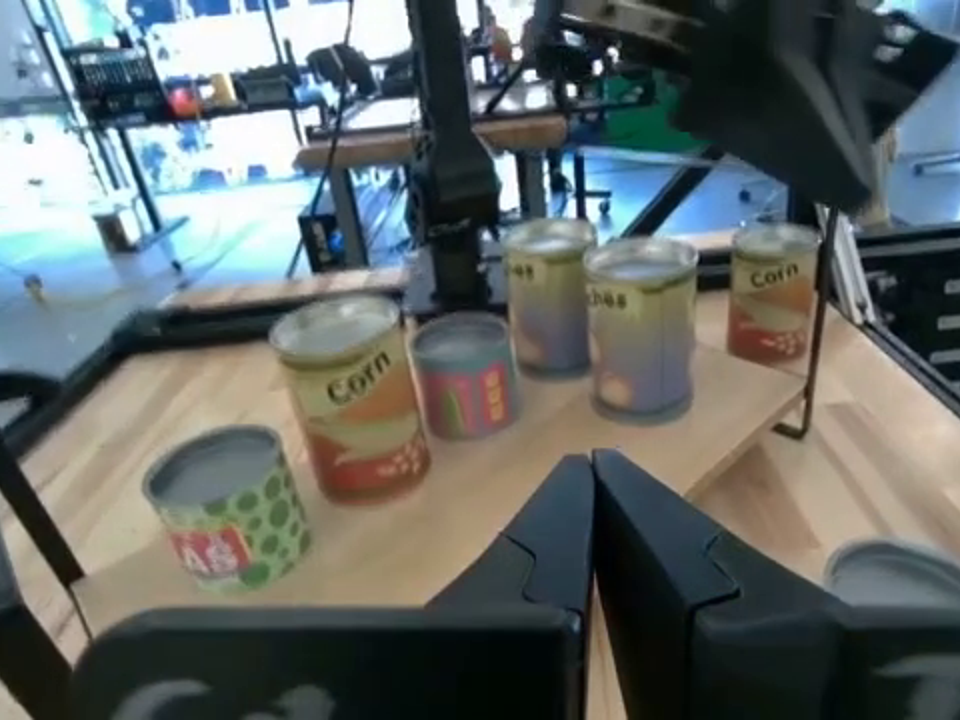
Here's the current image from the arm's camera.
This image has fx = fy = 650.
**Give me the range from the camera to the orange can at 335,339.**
Roughly 0.326 metres from the viewpoint.

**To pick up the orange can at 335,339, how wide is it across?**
I'd estimate 0.062 metres.

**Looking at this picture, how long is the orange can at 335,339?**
0.111 metres or so.

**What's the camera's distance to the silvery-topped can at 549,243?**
About 0.420 metres.

